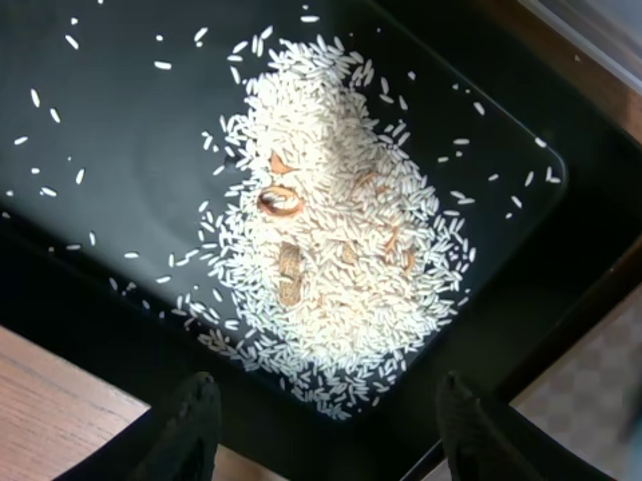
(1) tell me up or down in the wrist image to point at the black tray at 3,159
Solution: up
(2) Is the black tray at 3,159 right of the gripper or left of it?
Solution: left
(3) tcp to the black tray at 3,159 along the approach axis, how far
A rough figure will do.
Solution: 11 centimetres
